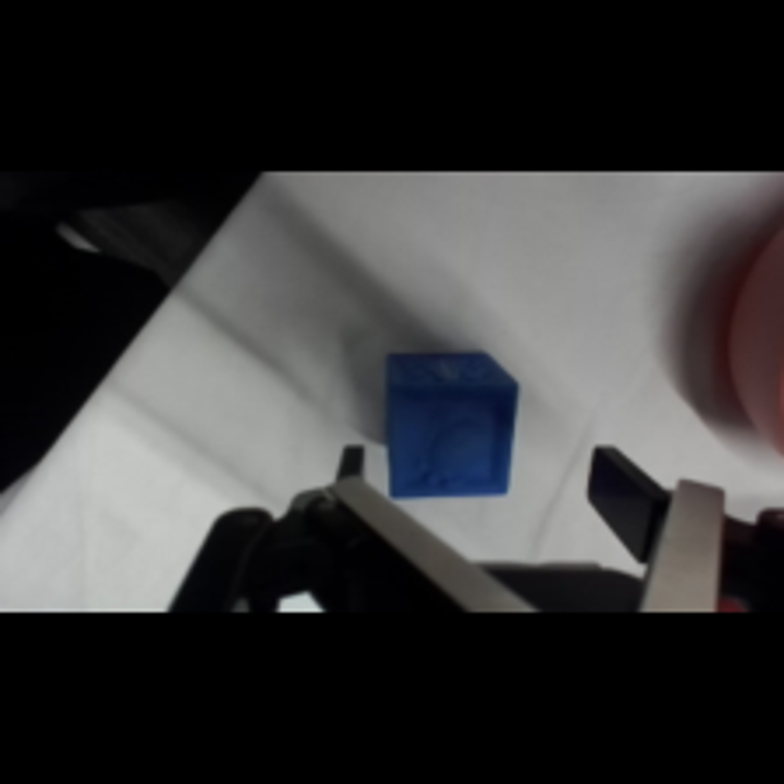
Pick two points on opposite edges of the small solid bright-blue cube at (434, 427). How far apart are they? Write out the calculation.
True size: about 5.5 cm
Endpoints: (390, 427), (512, 427)
Apparent size = 512 - 390 = 122 px
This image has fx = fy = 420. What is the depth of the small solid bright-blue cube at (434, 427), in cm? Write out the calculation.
Depth = focal length * true size / apparent size = 420 * 5.5 / 122 = 18.9 cm
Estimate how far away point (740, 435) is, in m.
0.252
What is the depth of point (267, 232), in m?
0.205
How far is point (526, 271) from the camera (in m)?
0.215
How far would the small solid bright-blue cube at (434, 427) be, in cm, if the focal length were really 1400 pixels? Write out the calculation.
Depth = focal length * true size / apparent size = 1400 * 5.5 / 122 = 63.1 cm
